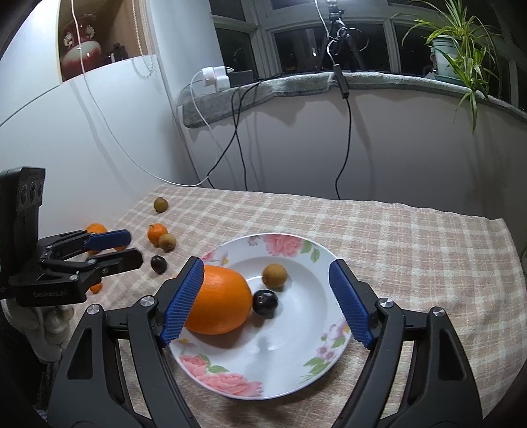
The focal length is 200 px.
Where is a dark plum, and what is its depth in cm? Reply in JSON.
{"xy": [158, 263], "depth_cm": 25.2}
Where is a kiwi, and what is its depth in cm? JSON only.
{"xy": [275, 275], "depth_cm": 19.3}
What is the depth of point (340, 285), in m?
0.096
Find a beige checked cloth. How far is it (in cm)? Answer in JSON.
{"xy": [411, 250], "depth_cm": 19.8}
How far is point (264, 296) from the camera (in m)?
0.173
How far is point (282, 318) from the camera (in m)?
0.172
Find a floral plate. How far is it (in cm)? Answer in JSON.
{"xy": [296, 355], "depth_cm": 13.1}
